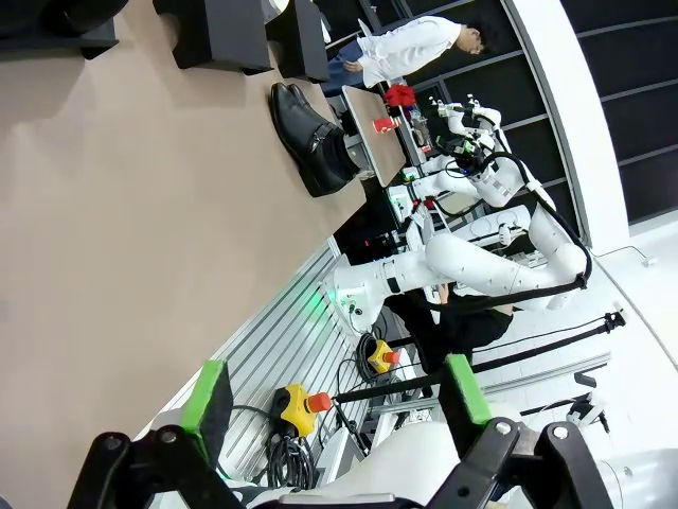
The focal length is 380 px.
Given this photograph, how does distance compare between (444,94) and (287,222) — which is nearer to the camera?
(287,222)

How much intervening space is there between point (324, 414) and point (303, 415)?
197 mm

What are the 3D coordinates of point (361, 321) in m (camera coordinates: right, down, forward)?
(0.068, 0.179, 1.104)

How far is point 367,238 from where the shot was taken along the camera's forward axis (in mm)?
2192

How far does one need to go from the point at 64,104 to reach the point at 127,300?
0.733 feet

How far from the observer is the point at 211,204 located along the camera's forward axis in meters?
0.512

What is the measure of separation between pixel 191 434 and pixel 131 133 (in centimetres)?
41.8

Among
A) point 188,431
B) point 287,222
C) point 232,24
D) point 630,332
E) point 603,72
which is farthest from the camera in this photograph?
point 603,72

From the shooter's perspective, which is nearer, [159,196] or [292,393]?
[159,196]

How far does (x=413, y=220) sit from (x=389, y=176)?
34.7 centimetres

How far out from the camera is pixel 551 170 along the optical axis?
12.222 ft

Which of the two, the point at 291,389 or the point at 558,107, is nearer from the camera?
the point at 291,389

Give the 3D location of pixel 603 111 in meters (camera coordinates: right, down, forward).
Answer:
(2.787, -1.560, 3.140)

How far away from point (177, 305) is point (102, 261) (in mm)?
105

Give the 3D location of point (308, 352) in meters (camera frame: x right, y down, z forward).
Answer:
(-0.070, 0.219, 0.892)

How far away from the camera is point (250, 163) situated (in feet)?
2.101

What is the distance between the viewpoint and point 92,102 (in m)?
0.349

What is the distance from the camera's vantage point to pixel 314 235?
0.788 m

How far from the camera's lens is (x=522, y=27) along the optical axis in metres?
3.176

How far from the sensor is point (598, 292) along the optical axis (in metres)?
2.901

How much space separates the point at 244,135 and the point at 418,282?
0.629 metres

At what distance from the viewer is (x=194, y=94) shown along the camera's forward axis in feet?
1.749

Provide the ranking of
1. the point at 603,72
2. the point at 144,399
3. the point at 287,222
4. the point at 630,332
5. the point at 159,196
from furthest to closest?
the point at 603,72 > the point at 630,332 > the point at 287,222 > the point at 159,196 > the point at 144,399
